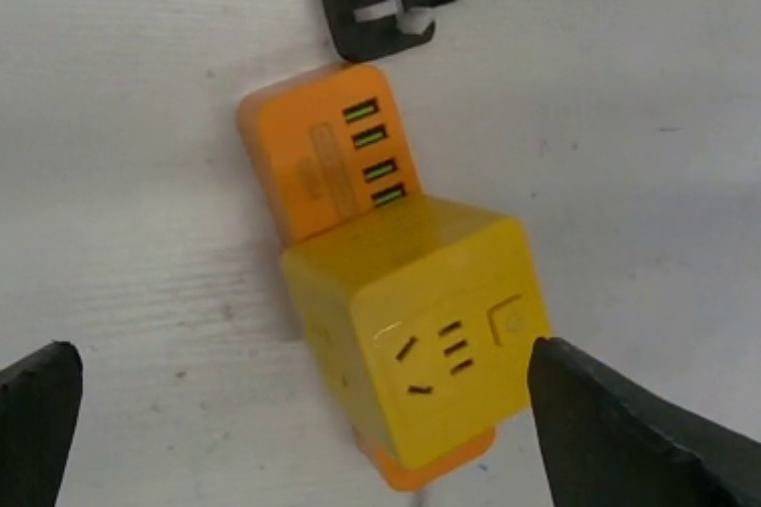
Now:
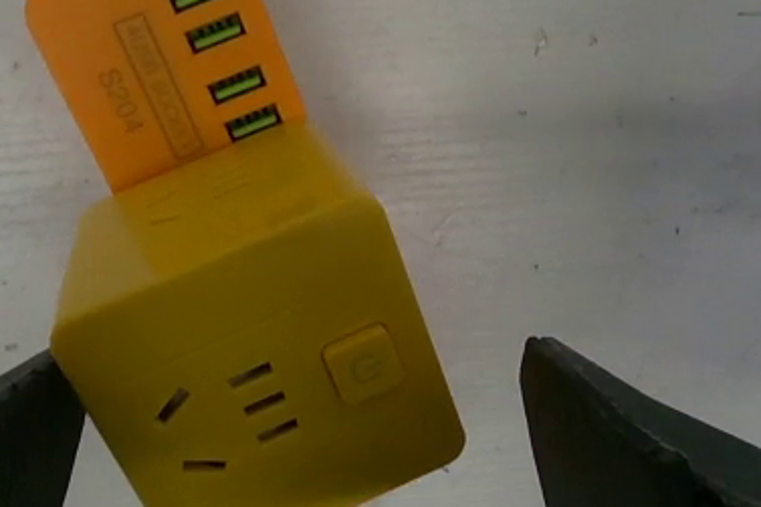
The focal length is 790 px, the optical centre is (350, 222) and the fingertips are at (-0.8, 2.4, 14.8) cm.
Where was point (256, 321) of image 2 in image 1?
[455, 292]
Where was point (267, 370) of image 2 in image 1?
[458, 325]
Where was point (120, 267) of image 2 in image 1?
[368, 263]
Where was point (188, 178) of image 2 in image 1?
[365, 225]
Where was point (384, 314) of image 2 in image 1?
[521, 288]
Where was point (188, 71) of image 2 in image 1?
[352, 160]
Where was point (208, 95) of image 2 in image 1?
[362, 176]
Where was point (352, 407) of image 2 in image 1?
[503, 349]
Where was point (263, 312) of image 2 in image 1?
[462, 286]
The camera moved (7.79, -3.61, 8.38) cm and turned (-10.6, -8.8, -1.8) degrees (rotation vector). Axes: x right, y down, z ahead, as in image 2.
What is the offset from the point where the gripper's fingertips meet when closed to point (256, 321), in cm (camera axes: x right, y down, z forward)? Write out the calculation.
Match in image 1: (455, 292)
Lens distortion: small
Corrected for the turn = (455, 292) rotated by (10.6, 8.8, 1.8) degrees = (582, 150)
Disparity in x = 582 - 256 = 326 px
Pixels from centre = 582 - 350 = 232 px
Depth = (focal length * move right - pixels from centre * move ahead) / disparity = (790 * 7.79 - 232 * 8.38) / 326 = (6154.1 - 1944.16) / 326 = 4209.94 / 326 = 12.9 cm
Right of the camera = (x - centre x) * depth / focal length = (256 - 350) * 12.9 / 790 = -1.5 cm
Down from the camera = (y - centre y) * depth / focal length = (321 - 222) * 12.9 / 790 = 1.6 cm
From the fingertips = (right, down, depth) - fingertips = (-1.5, 1.6, 12.9) - (-0.8, 2.4, 14.8) = (-0.7, -0.8, -1.9) cm
Between the fingers? no
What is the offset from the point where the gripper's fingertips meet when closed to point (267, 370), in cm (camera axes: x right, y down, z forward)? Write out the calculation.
Match in image 1: (458, 325)
Lens distortion: small
Corrected for the turn = (458, 325) rotated by (10.6, 8.8, 1.8) degrees = (583, 184)
Disparity in x = 583 - 267 = 316 px
Pixels from centre = 583 - 350 = 233 px
Depth = (focal length * move right - pixels from centre * move ahead) / disparity = (790 * 7.79 - 233 * 8.38) / 316 = (6154.1 - 1952.54) / 316 = 4201.56 / 316 = 13.3 cm
Right of the camera = (x - centre x) * depth / focal length = (267 - 350) * 13.3 / 790 = -1.4 cm
Down from the camera = (y - centre y) * depth / focal length = (370 - 222) * 13.3 / 790 = 2.5 cm
From the fingertips = (right, down, depth) - fingertips = (-1.4, 2.5, 13.3) - (-0.8, 2.4, 14.8) = (-0.6, 0.1, -1.5) cm
Between the fingers? maybe
